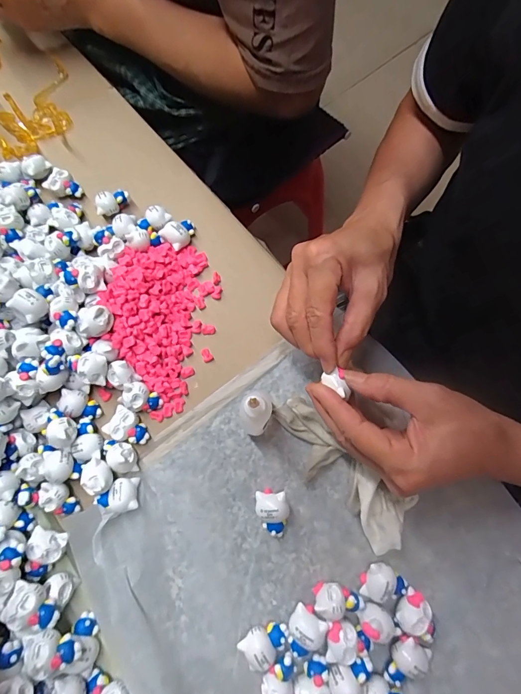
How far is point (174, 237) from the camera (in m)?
0.346
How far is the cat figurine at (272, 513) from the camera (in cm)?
29.1
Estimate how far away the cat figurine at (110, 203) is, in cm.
36.4
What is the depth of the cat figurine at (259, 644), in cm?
26.7
